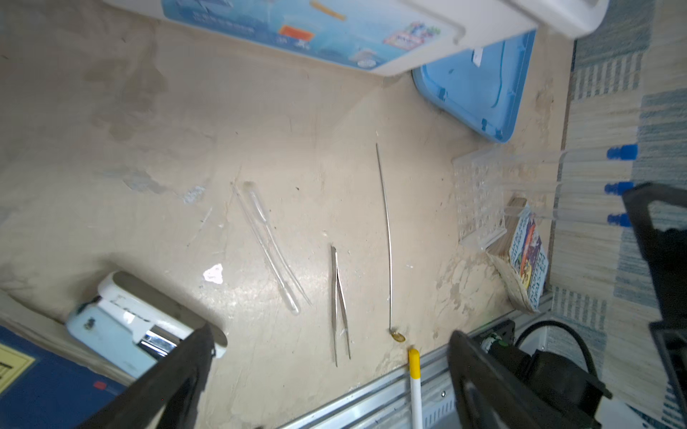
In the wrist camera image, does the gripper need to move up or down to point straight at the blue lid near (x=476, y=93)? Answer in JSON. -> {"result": "up"}
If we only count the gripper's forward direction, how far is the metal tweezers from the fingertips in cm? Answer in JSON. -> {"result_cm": 15.2}
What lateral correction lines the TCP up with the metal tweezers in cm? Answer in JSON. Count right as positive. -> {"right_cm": 1.2}
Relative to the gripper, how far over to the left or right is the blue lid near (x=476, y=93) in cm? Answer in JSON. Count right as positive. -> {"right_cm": 22.9}
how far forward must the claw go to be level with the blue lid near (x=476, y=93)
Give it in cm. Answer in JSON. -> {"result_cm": 33.6}
